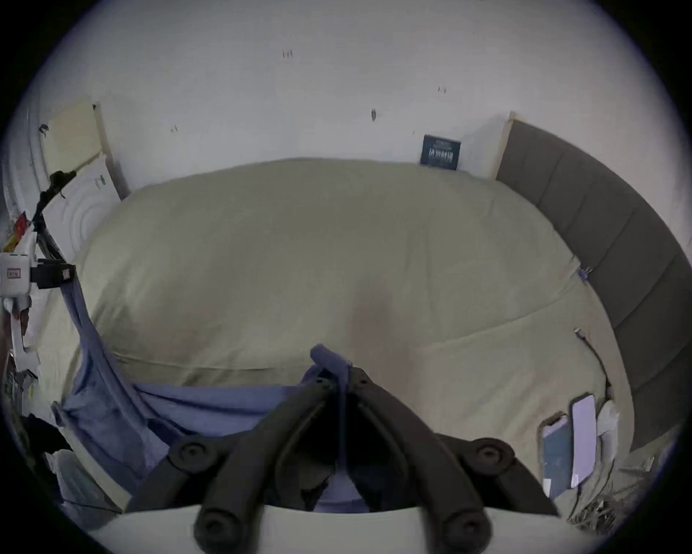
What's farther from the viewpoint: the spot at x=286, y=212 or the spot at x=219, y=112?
the spot at x=219, y=112

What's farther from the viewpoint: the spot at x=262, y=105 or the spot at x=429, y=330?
the spot at x=262, y=105

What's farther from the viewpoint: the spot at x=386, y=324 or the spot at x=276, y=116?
the spot at x=276, y=116

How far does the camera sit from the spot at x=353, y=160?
775 millimetres

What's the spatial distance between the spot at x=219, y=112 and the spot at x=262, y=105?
219 millimetres

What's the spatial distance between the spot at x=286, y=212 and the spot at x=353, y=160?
497 millimetres

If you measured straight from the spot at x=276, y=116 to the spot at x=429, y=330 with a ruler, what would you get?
936 millimetres

